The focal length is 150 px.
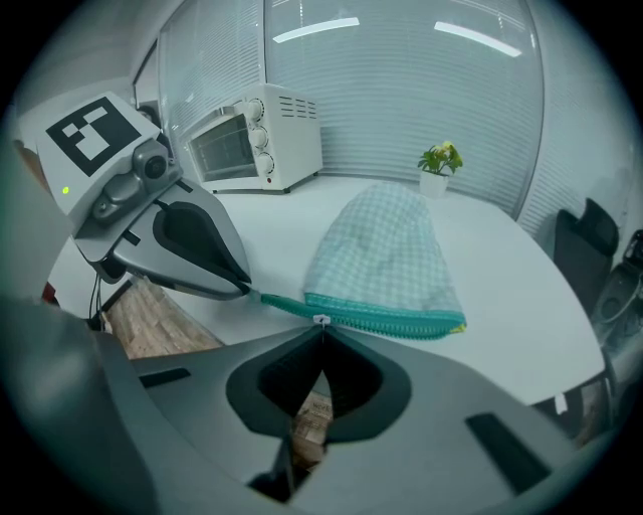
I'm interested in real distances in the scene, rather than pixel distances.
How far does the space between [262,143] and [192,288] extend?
33.7cm

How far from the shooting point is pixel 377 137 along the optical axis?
1.368 feet

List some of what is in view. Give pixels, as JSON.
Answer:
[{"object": "teal teeth", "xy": [387, 323]}]

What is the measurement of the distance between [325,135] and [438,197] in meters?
0.433

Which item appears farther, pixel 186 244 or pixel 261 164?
pixel 261 164

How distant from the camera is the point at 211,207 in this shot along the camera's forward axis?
0.353 ft

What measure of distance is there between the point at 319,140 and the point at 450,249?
50.5cm

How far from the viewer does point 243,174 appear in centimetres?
36.9

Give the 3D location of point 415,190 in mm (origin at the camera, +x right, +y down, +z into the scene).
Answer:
(280, -199, 396)

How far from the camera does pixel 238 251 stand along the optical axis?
0.113 meters

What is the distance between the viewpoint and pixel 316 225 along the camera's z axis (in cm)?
25.4

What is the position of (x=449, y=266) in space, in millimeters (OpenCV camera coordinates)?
(168, 13, 167)

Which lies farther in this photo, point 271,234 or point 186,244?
point 271,234

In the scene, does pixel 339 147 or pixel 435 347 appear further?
pixel 339 147

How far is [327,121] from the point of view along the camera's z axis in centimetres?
43.1

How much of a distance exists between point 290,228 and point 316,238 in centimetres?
5.7

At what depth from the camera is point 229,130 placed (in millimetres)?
280

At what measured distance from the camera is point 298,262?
190mm
